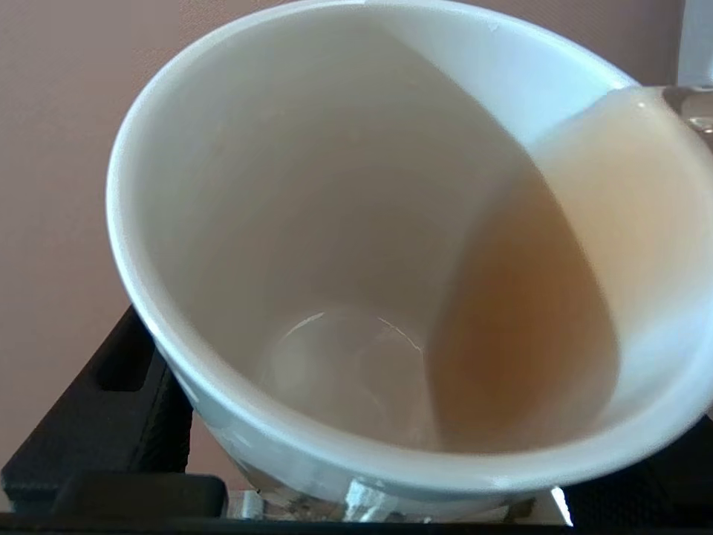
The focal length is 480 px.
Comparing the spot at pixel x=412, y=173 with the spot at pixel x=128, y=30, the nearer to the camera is the spot at pixel x=412, y=173.
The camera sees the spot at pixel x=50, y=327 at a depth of 308 millimetres.
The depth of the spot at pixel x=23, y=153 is 257 millimetres.
